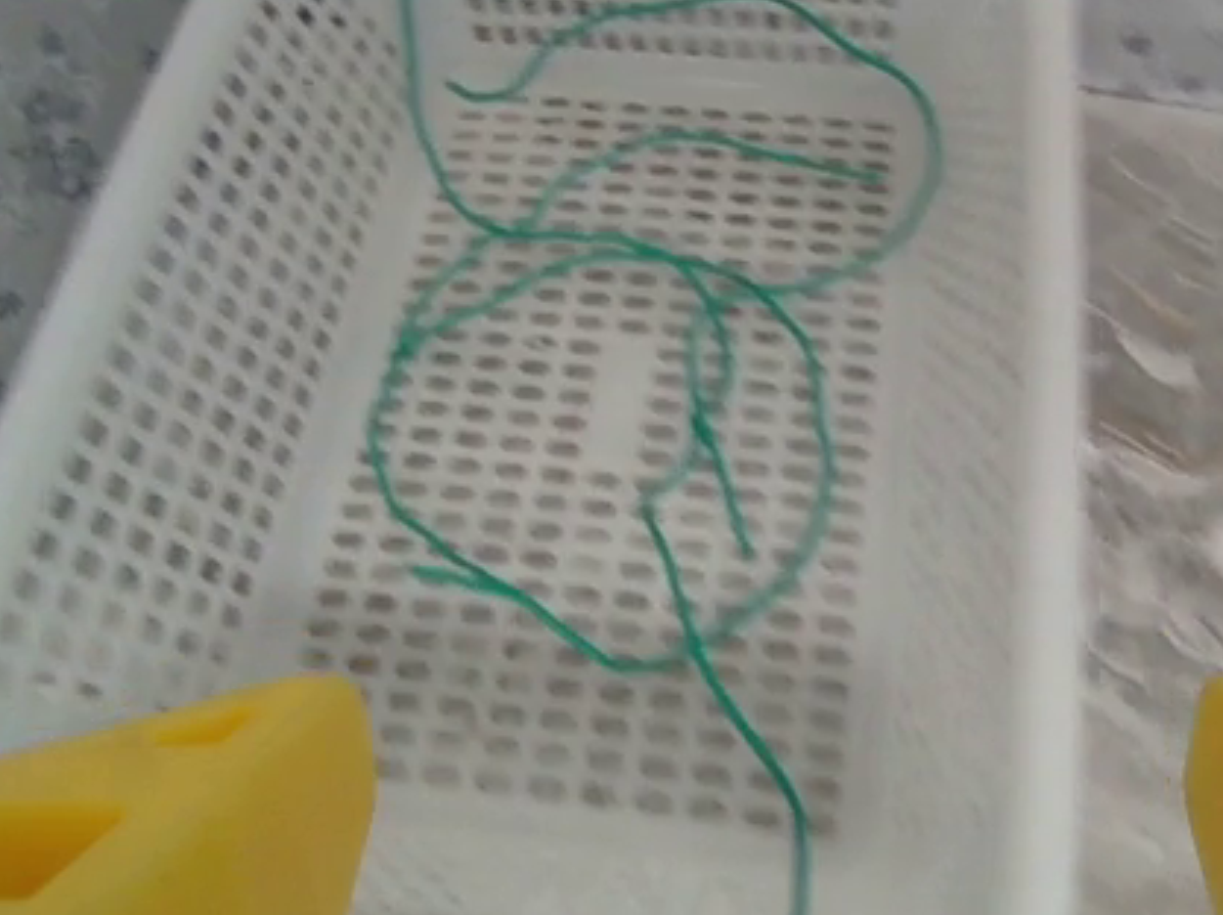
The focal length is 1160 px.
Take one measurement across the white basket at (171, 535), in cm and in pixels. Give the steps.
Actual size ≈ 26.5 cm
Edge pixels: (12, 394), (1077, 418)
Apparent size = √((1077 - 12)² + (418 - 394)²) = 1065 px
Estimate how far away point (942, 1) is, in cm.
39.8
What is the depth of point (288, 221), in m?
0.373
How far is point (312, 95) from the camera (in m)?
0.390
